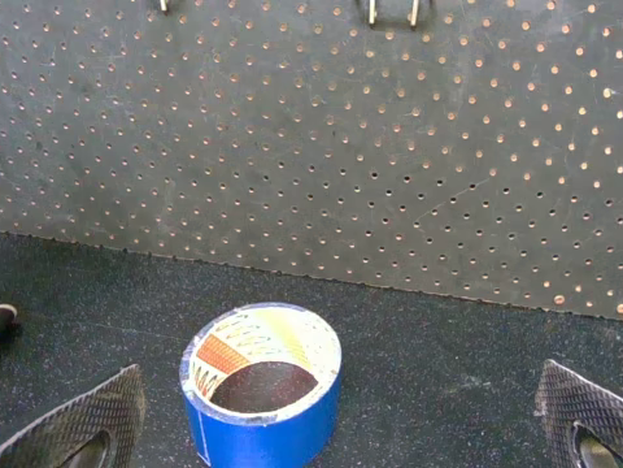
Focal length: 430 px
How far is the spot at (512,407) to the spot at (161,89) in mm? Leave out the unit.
349
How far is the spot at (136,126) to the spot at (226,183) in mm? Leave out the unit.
88
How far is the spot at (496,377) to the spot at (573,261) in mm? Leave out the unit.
120
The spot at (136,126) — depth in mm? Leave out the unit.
370
